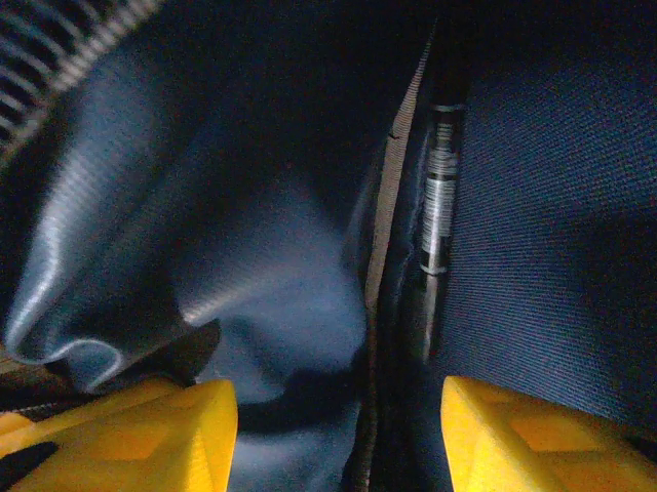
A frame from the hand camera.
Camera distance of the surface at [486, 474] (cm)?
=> 6.8 centimetres.
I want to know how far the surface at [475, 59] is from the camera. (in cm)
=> 11.0 centimetres.
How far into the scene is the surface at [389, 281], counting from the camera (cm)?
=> 15.2 centimetres.
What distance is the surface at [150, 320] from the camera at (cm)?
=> 8.0 centimetres.
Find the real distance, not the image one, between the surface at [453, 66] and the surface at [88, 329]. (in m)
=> 0.111 metres.
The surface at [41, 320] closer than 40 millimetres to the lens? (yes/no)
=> No.
